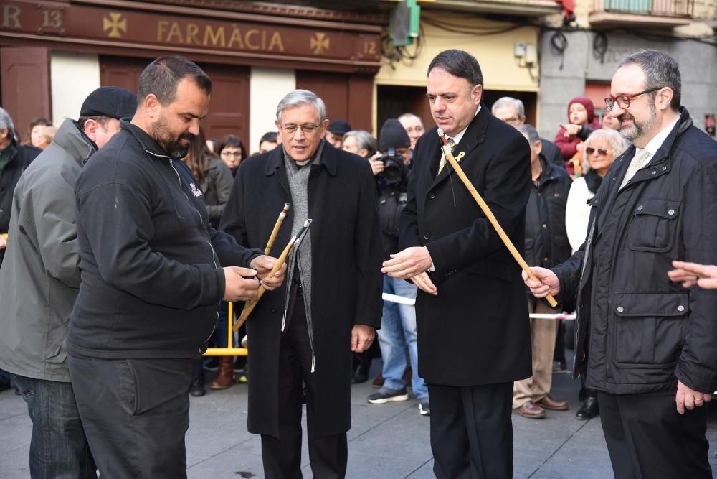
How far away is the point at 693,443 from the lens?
10.8 feet

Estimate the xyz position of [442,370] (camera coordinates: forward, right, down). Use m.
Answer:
(3.84, 0.39, 0.61)

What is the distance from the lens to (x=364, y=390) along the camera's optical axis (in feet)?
23.1

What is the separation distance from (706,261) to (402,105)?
13.2 m

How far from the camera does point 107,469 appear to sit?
124 inches

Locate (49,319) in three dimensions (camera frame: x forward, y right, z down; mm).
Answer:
(3623, -1348, 350)

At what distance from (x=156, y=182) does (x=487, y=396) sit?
179cm

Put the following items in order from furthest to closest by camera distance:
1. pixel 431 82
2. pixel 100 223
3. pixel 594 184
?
pixel 594 184 > pixel 431 82 > pixel 100 223

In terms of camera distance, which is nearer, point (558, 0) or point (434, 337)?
point (434, 337)

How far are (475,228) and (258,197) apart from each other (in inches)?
47.0

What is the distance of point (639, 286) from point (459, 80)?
124 centimetres

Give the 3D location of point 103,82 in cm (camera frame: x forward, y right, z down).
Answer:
(1277, -392, -240)

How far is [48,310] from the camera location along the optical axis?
363 cm

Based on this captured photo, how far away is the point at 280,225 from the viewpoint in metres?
3.80

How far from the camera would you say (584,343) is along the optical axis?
11.4 ft

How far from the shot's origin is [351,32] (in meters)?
14.5

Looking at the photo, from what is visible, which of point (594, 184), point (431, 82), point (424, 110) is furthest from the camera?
point (424, 110)

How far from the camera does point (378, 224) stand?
171 inches

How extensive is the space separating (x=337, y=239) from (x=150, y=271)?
138 centimetres

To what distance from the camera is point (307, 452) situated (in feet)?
17.5

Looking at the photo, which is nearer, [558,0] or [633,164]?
[633,164]

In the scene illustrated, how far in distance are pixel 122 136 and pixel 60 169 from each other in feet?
2.03

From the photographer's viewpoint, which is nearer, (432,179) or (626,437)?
(626,437)
